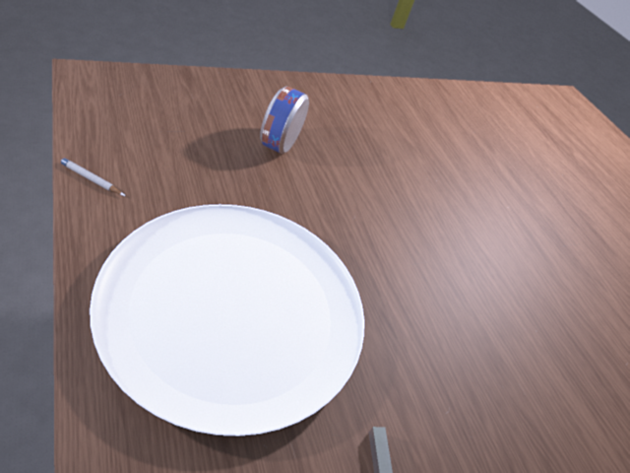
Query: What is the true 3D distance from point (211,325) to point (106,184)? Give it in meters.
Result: 0.216 metres
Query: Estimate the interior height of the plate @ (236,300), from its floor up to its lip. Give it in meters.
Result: 0.014 metres
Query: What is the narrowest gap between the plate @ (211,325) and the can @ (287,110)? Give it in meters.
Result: 0.113 metres
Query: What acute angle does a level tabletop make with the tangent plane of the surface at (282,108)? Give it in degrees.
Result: 39°
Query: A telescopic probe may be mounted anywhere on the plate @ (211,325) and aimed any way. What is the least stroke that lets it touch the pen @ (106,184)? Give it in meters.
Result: 0.061 metres
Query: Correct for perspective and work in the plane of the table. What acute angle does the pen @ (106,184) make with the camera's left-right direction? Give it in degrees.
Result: 26°
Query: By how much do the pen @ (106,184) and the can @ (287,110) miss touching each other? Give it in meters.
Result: 0.190 metres
